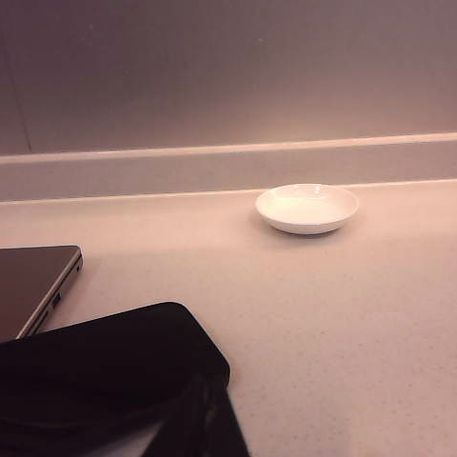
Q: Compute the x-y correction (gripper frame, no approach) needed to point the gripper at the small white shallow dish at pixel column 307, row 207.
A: right: 61 mm, down: 135 mm
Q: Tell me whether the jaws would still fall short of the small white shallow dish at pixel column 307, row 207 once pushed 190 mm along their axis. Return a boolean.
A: true
